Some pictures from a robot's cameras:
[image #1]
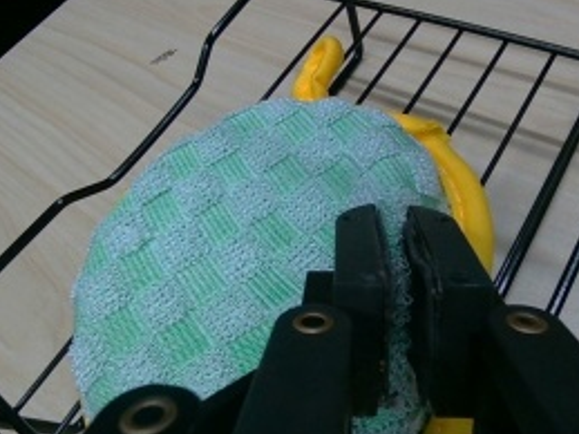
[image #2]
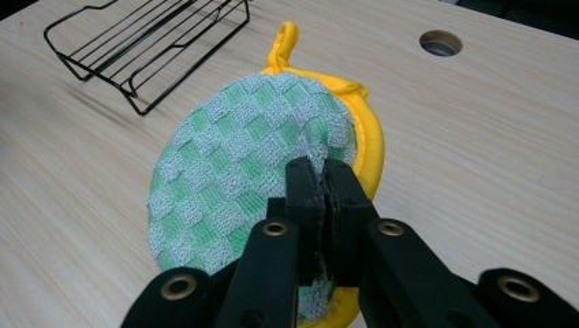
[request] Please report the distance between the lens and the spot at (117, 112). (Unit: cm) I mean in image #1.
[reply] around 26.5 centimetres
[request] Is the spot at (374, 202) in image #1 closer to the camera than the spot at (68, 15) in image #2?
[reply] yep
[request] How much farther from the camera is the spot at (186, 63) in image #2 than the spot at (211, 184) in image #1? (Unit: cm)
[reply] 23.2 centimetres
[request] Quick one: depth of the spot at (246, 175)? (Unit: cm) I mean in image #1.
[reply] around 12.8 centimetres
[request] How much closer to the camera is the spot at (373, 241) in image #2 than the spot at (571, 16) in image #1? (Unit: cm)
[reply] 13.9 centimetres
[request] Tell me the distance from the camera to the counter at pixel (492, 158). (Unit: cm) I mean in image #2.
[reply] around 27.0 centimetres
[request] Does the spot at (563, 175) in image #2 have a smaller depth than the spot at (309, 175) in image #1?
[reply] nope
